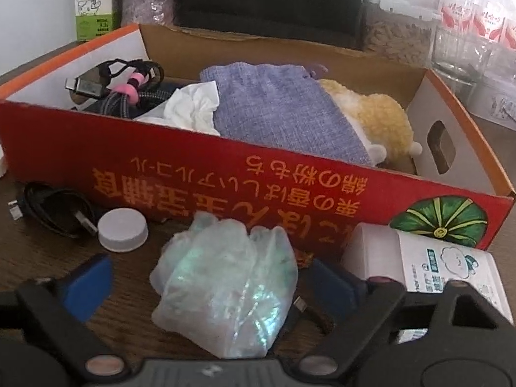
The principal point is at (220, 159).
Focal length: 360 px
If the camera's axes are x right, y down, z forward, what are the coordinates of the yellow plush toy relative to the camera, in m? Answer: (0.133, -0.038, 0.259)
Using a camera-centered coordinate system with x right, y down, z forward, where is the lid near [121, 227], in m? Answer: (-0.054, 0.032, 0.206)
